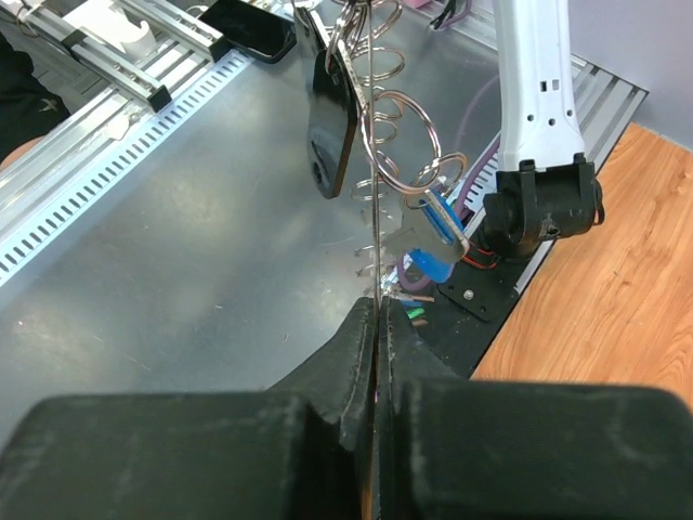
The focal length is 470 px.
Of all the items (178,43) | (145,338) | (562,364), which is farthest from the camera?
(178,43)

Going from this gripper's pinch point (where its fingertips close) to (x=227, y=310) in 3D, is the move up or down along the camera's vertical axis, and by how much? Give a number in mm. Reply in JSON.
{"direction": "down", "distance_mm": 37}

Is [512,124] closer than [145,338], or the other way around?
[512,124]

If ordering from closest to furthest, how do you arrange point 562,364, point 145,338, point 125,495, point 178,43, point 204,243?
point 125,495
point 562,364
point 145,338
point 204,243
point 178,43

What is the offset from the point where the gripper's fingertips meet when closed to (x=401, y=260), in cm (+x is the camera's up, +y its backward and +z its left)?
(1.6, -36.7, -5.7)

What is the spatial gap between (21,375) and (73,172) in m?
0.25

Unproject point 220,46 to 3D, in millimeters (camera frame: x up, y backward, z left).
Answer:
(294, -647, 172)

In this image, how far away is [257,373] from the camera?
1.571 feet

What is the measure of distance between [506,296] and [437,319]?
0.08m

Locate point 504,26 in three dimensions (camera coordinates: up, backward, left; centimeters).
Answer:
(19.4, -37.6, -13.1)

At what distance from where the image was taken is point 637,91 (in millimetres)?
600

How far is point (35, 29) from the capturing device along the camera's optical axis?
68.7 centimetres

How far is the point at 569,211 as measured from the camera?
0.39m

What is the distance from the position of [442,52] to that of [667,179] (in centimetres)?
34.1

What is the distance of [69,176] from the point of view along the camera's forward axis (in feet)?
1.94

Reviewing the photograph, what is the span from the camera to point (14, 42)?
83.8 centimetres

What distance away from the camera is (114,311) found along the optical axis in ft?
1.69

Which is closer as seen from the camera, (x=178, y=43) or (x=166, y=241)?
(x=166, y=241)

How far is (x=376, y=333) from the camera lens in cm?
11.5

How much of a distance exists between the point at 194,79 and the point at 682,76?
2.095ft

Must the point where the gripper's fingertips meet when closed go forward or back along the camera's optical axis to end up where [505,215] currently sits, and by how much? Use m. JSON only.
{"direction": "forward", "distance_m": 0.260}

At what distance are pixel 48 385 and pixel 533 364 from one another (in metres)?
0.49

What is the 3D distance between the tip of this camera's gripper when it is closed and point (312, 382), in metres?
0.07

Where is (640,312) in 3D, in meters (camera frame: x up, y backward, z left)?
(-0.057, -0.482, -0.320)

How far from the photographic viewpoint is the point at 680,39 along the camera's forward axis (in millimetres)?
525

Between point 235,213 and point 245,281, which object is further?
point 235,213

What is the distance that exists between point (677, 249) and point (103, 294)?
64.9 cm
